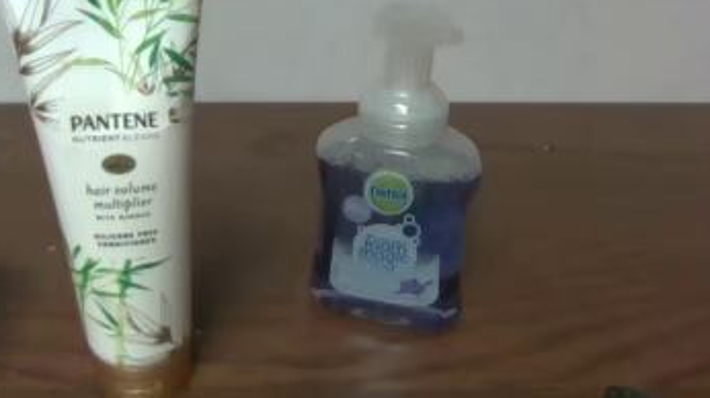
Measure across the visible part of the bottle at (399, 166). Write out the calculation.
Actual size ≈ 7.7 cm
Edge pixels: (318, 163), (480, 169)
Size in the image = sqrt((480 - 318)^2 + (169 - 163)^2) = 162 px
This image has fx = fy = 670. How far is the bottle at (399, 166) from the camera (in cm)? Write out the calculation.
Distance = focal length * actual size / size in the image = 670 * 7.7 / 162 = 31.8 cm
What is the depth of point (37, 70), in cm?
23.9
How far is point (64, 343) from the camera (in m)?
0.347
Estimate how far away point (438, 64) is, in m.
0.588
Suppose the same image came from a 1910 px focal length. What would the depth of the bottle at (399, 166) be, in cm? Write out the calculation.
Distance = focal length * actual size / size in the image = 1910 * 7.7 / 162 = 90.8 cm
